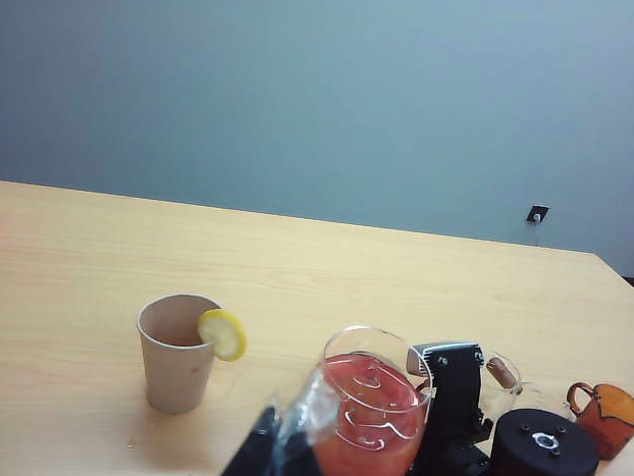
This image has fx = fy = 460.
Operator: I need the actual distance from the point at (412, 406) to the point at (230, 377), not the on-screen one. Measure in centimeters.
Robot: About 28.0 centimeters, straight-line.
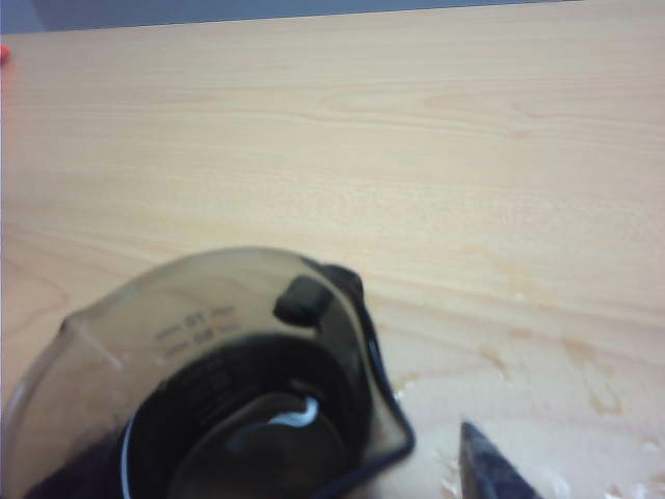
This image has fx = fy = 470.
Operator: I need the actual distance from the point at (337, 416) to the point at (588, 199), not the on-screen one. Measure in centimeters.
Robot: About 13.6 centimeters, straight-line.
